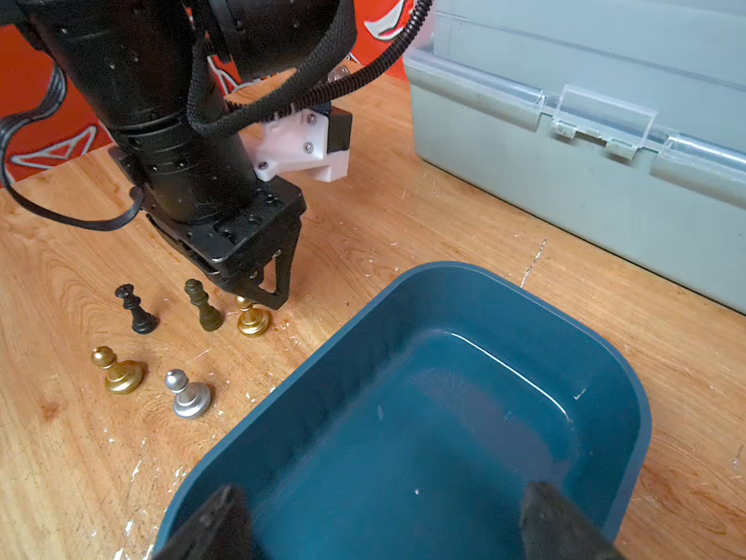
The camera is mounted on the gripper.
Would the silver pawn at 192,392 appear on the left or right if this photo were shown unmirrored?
left
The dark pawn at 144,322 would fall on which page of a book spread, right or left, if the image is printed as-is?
left
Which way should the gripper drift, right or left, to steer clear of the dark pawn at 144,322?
right
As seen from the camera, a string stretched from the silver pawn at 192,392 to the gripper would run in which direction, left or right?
right
